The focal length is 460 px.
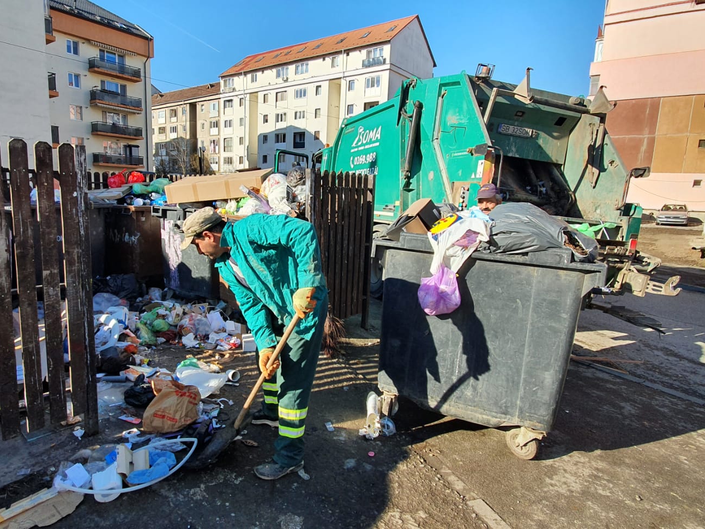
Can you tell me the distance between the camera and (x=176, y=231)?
5683 mm

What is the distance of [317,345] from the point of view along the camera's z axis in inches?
102

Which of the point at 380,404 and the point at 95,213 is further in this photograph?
the point at 95,213

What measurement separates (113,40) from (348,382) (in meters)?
36.4

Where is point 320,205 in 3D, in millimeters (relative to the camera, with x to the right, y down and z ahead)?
(-337, -586, 4608)

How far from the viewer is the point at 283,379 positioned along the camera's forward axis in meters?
2.55

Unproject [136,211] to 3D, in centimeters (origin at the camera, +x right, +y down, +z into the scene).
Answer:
(-291, -71, 590)

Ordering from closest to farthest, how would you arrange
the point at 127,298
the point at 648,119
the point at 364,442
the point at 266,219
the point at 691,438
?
the point at 266,219 → the point at 364,442 → the point at 691,438 → the point at 127,298 → the point at 648,119

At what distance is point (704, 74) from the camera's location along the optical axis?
2722 centimetres

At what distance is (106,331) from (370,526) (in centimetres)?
304

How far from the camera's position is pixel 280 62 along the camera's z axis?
42.8 m

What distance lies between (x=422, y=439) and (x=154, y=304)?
3.53 metres

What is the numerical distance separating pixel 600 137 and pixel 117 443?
631 centimetres

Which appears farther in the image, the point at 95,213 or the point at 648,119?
the point at 648,119

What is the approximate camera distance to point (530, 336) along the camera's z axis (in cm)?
272

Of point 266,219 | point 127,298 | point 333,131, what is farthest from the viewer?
point 333,131

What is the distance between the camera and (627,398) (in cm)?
407

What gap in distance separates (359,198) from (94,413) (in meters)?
3.41

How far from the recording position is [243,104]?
149ft

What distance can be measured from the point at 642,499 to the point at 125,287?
545 centimetres

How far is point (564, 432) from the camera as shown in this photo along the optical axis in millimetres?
3327

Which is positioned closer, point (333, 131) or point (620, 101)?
point (620, 101)

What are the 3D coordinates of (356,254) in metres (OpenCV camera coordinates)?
(0.02, -0.11, 5.26)
